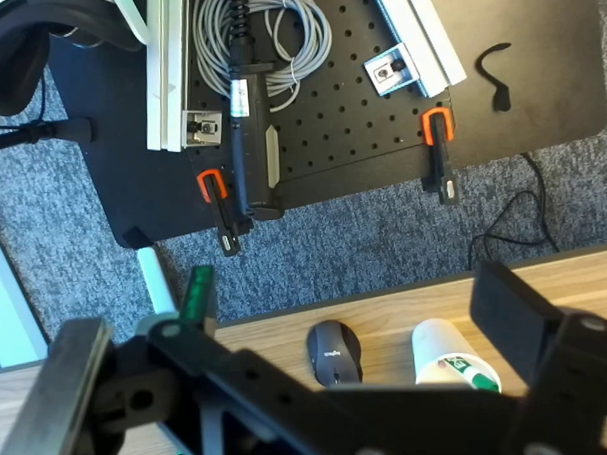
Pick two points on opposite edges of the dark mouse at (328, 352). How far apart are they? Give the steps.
Actual span: about 6.9 cm
Opposite edges: (308, 355), (360, 349)
Span in pixels = sqrt((360 - 308)^2 + (355 - 349)^2) = 52 px
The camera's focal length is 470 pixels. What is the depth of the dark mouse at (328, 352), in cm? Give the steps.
Depth = focal length * actual span / span in pixels = 470 * 6.9 / 52 = 62.4 cm
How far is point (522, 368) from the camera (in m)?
0.13
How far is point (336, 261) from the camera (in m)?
1.42
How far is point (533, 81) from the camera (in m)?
0.51
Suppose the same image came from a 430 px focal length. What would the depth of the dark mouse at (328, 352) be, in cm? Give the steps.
Depth = focal length * actual span / span in pixels = 430 * 6.9 / 52 = 57.1 cm
